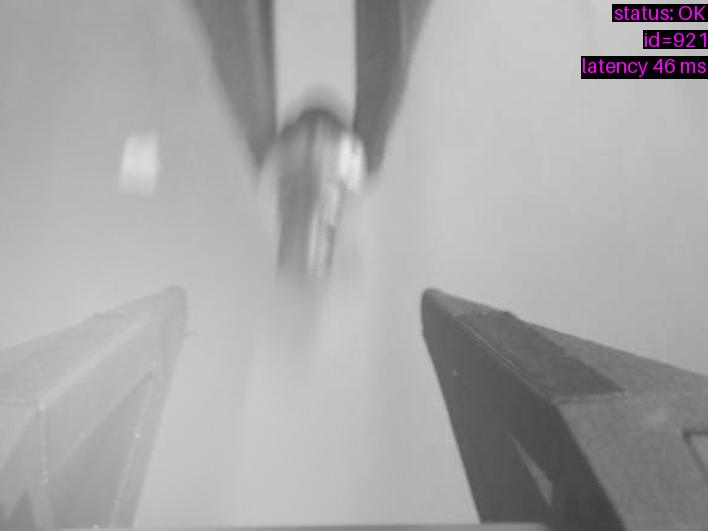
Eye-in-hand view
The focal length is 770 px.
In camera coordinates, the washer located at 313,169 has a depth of 14.9 cm.
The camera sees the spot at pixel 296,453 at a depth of 21.9 cm.
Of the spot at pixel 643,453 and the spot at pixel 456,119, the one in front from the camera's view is the spot at pixel 643,453.
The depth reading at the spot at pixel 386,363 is 23.5 cm.
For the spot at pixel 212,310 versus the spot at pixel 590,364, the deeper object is the spot at pixel 212,310.
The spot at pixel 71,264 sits 21.9 cm from the camera.
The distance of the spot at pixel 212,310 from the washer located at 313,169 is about 9.1 cm.
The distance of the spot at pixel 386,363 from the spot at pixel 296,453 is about 3.9 cm.
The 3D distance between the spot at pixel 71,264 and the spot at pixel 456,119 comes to 14.1 cm.
